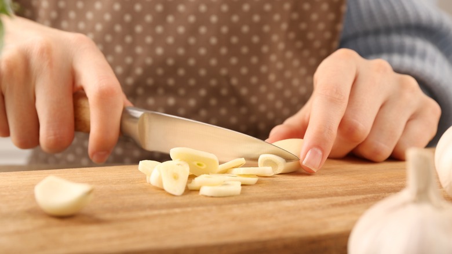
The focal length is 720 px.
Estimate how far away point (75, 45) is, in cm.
49.9
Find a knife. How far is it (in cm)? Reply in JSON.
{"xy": [181, 134], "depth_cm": 44.5}
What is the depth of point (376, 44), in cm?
62.0
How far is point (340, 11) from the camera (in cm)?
60.5
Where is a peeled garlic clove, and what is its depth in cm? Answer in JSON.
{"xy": [62, 196], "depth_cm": 34.2}
